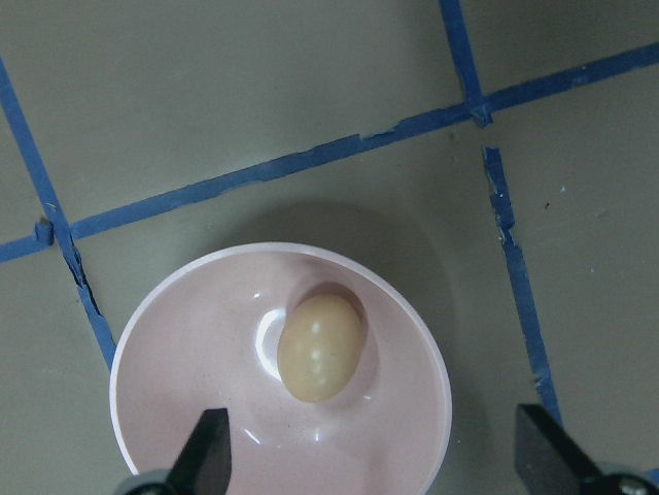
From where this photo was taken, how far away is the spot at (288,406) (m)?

0.275 m

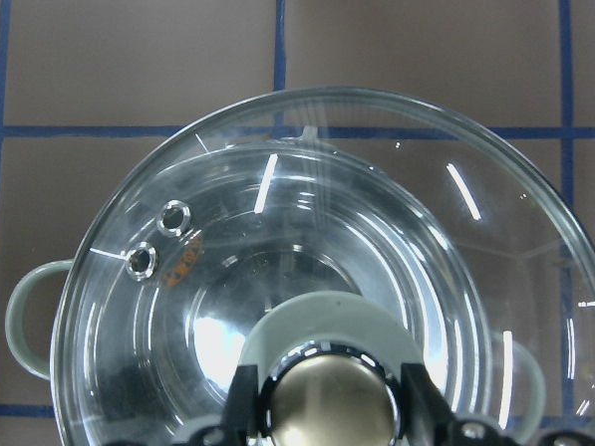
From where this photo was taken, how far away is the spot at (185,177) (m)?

0.226 m

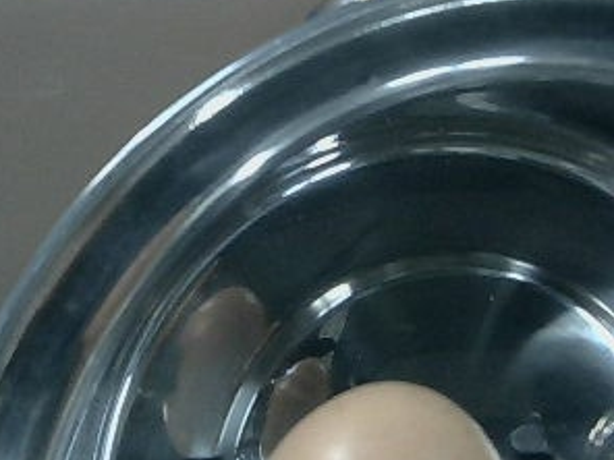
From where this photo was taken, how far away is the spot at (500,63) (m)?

0.185 m

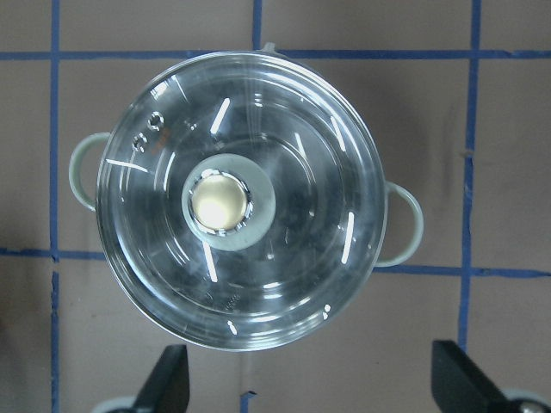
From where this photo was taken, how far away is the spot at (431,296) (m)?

0.449 m

